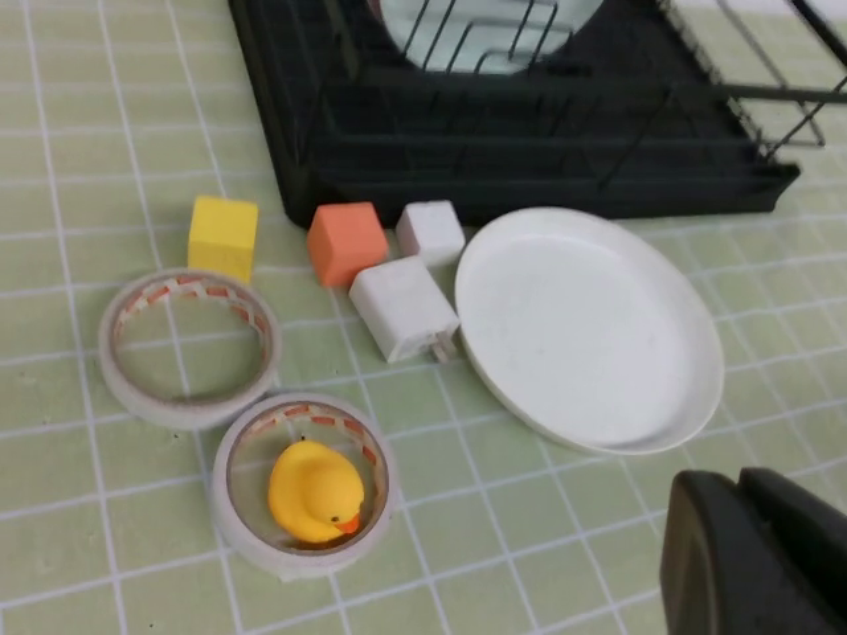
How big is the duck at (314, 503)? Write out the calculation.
Physical size ≈ 4.7 cm
Edges: (308, 541), (324, 445)
Apparent size = √((324 - 308)² + (541 - 445)²) = 97 px
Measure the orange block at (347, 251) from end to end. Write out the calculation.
Physical size ≈ 4.9 cm
Edges: (344, 203), (349, 284)
Apparent size = √((349 - 344)² + (284 - 203)²) = 81 px
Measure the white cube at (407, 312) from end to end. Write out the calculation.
Physical size ≈ 5.8 cm
Edges: (378, 264), (428, 348)
Apparent size = √((428 - 378)² + (348 - 264)²) = 98 px
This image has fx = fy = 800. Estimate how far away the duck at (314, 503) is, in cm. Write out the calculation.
Depth = focal length × physical size / apparent size = 800 × 4.7 / 97 = 38.8 cm
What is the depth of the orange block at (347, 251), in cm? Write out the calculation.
Depth = focal length × physical size / apparent size = 800 × 4.9 / 81 = 48.4 cm
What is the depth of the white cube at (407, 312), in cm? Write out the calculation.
Depth = focal length × physical size / apparent size = 800 × 5.8 / 98 = 47.3 cm
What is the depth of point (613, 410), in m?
0.500
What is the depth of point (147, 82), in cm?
54.0
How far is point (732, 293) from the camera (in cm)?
59.5
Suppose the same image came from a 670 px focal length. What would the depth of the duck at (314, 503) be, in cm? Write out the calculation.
Depth = focal length × physical size / apparent size = 670 × 4.7 / 97 = 32.5 cm
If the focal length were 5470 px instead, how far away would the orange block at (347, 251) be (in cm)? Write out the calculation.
Depth = focal length × physical size / apparent size = 5470 × 4.9 / 81 = 330.9 cm
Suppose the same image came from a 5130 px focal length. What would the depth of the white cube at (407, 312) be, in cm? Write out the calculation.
Depth = focal length × physical size / apparent size = 5130 × 5.8 / 98 = 303.6 cm
